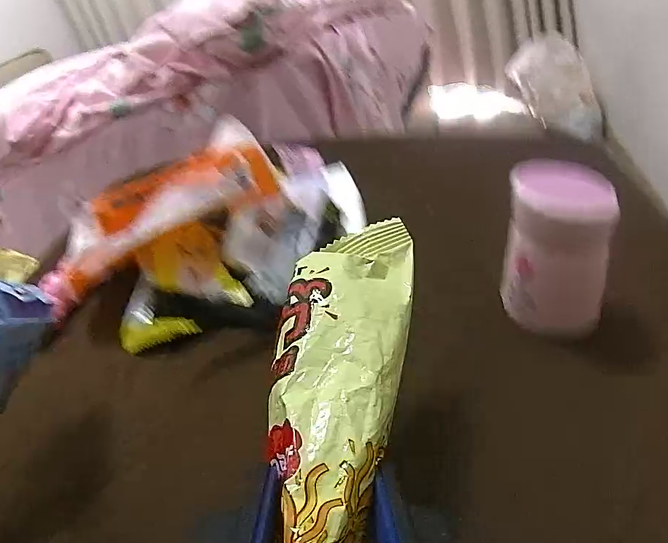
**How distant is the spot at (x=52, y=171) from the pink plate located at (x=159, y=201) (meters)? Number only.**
No pink plate in this image.

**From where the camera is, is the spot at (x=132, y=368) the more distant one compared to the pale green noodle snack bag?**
Yes.

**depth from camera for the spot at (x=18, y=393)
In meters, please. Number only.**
0.221

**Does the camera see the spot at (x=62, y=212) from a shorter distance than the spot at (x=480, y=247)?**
No.

